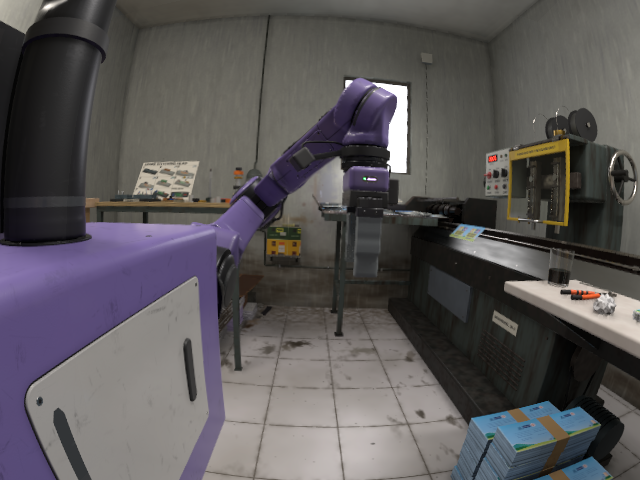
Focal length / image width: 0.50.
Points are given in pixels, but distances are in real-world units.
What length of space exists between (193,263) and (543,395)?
1.254 meters

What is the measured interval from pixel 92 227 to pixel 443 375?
5.210 feet

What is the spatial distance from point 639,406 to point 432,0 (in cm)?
304.6

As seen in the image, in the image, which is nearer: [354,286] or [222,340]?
[222,340]

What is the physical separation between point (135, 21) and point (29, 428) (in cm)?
344.1

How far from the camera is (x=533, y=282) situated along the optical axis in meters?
0.731

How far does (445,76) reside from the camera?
2514 millimetres

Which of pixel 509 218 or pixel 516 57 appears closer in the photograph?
pixel 509 218

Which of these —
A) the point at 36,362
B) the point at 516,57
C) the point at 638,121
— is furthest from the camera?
the point at 516,57

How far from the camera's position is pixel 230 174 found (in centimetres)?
256.9

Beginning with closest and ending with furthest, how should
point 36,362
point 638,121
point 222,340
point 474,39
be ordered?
point 36,362 → point 638,121 → point 222,340 → point 474,39

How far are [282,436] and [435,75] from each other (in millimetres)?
2901

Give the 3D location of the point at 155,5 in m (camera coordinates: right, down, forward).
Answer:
(-1.424, -2.031, 2.022)

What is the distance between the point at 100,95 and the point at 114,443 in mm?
2892

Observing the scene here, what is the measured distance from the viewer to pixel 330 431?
3.661ft

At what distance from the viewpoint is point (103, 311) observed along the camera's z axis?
0.127 metres

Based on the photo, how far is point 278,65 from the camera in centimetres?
247.3

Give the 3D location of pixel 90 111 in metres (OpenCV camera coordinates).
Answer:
(-0.150, -0.084, 0.162)

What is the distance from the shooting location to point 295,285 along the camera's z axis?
2.686 metres

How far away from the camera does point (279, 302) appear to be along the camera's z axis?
8.854 feet

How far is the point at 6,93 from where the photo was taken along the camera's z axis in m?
0.175

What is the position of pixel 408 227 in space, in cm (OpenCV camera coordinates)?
(74.7, -10.6, 265.7)

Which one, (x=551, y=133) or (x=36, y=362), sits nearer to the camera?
(x=36, y=362)
